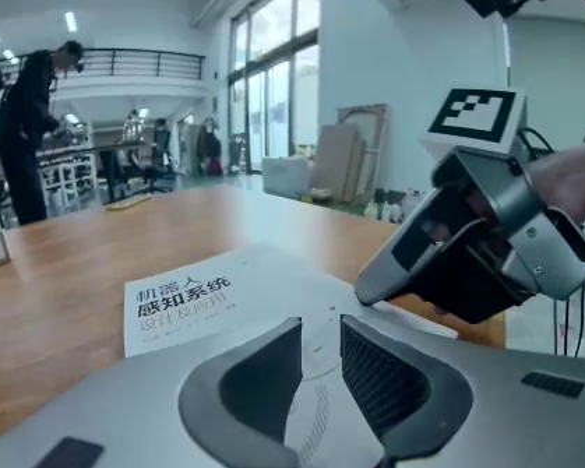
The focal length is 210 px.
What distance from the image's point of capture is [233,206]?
22.10 inches

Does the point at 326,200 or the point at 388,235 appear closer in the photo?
the point at 388,235

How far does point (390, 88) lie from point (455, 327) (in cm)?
265.2

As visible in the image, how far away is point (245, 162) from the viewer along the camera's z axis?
15.117ft

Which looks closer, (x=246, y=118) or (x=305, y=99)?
(x=305, y=99)

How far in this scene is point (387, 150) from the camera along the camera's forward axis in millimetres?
2172

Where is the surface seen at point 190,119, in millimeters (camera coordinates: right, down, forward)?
(-2959, -3147, 5257)

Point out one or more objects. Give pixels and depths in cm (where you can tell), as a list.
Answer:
- person (32,122)
- cover (187,301): 19.7 cm

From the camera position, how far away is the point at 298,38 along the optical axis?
276.0 cm

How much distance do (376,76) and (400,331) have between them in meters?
2.84

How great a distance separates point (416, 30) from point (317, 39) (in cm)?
169.2

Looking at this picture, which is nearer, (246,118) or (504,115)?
(504,115)

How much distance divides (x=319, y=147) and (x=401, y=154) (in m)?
1.10

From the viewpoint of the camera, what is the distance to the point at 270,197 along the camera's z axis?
0.65 meters

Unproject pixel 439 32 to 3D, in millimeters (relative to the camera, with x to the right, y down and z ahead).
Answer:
(1479, -2098, 1302)

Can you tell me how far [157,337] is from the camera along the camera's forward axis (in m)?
0.15

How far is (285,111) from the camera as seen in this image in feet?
11.53

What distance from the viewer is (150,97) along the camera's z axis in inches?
167.48
